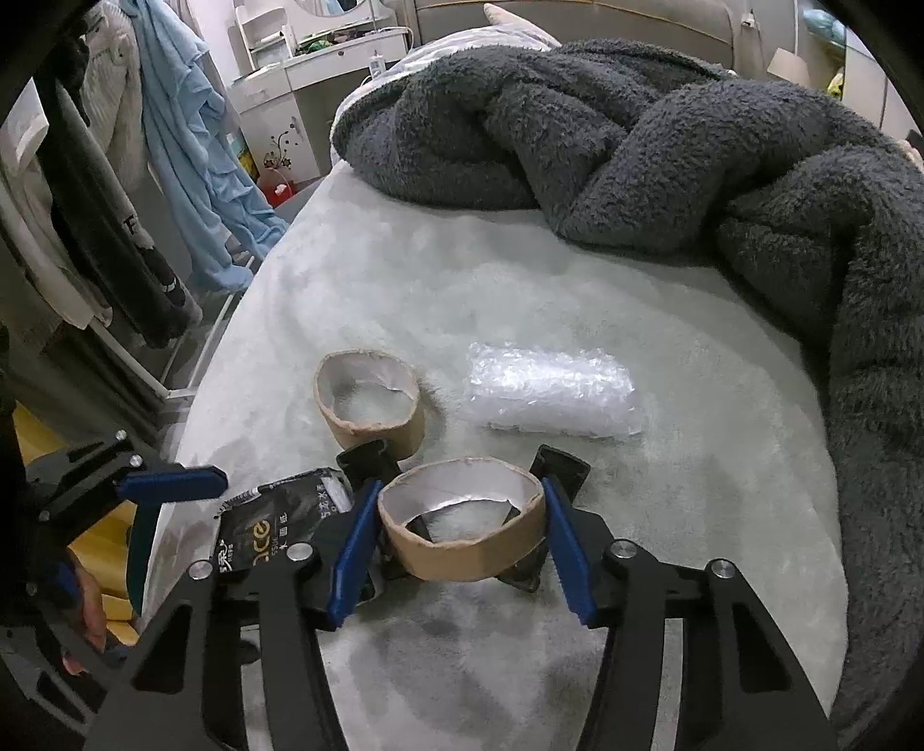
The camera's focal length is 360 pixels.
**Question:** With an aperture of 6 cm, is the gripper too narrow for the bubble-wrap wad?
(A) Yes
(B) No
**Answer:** (B) No

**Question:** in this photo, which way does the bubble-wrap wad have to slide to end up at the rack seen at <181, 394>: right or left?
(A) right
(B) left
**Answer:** (B) left

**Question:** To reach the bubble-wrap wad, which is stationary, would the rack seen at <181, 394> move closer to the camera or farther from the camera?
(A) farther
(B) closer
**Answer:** (B) closer

